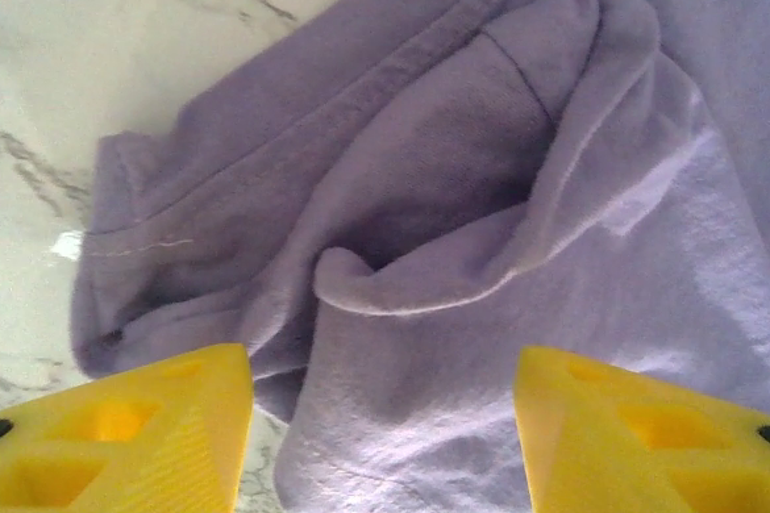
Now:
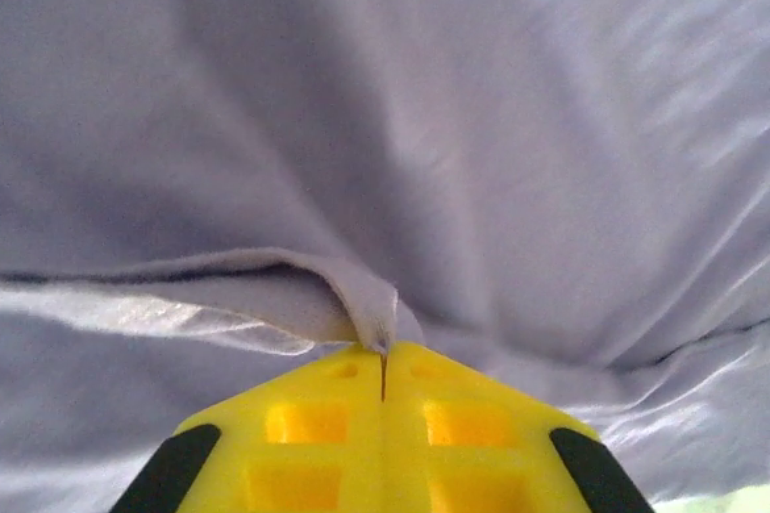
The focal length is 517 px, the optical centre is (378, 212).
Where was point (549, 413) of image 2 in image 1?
on the gripper
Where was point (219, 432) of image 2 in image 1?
on the gripper
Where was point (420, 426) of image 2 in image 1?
on the gripper
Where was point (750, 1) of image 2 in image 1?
out of view
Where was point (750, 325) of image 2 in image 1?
out of view
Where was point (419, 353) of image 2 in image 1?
on the gripper
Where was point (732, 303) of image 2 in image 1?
out of view
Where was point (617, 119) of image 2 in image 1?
out of view
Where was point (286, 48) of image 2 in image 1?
out of view
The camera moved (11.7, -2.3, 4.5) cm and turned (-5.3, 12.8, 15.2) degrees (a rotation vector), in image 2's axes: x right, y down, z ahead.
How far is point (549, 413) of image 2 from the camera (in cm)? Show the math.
Match in image 1: it moves with the camera, so can't triangulate
Depth by eye ≈ 6.8 cm
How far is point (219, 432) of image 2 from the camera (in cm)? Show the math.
Match in image 1: it moves with the camera, so can't triangulate
Depth by eye ≈ 6.4 cm
